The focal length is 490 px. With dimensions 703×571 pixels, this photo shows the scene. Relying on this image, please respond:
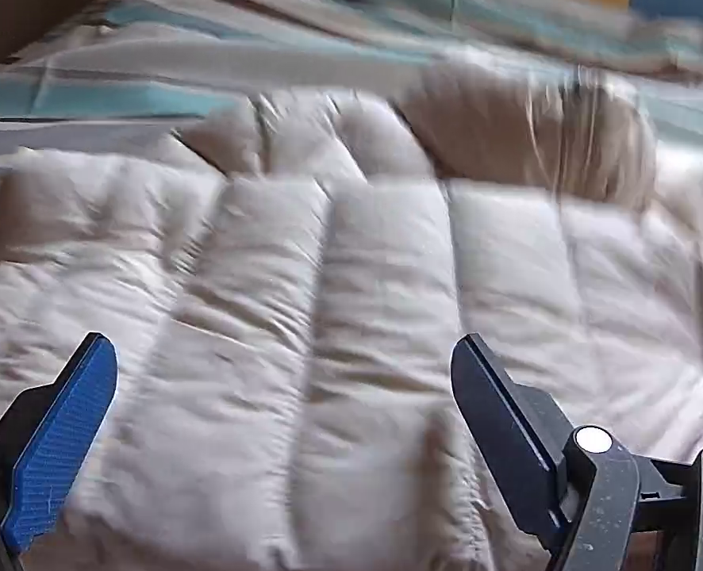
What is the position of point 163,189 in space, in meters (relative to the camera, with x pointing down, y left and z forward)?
(-0.035, 0.071, 0.173)

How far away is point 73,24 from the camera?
470 millimetres

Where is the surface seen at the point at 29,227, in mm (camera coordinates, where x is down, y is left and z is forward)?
(-18, 112, 145)

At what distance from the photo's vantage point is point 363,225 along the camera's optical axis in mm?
173

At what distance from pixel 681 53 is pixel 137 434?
939mm

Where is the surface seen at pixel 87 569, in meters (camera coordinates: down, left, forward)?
(0.079, 0.065, 0.101)

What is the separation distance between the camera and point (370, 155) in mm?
220

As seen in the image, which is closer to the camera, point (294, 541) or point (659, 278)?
point (294, 541)

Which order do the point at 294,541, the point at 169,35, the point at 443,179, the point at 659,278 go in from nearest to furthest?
1. the point at 294,541
2. the point at 659,278
3. the point at 443,179
4. the point at 169,35

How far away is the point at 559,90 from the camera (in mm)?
214

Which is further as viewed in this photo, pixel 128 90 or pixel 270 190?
pixel 128 90

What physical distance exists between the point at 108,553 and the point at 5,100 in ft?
1.325

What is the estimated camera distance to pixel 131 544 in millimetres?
101

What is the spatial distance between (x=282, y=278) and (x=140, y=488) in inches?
3.13

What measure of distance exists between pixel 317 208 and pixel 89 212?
0.274 feet

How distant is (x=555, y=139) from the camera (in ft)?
0.695

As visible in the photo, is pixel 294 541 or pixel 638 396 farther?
pixel 638 396

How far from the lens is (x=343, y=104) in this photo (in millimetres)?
232

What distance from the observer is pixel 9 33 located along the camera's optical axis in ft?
3.277

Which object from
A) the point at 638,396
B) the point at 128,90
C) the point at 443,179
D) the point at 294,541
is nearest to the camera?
the point at 294,541

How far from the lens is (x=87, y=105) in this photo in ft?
1.109

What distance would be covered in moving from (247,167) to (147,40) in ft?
0.953

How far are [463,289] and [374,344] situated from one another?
3.6 centimetres
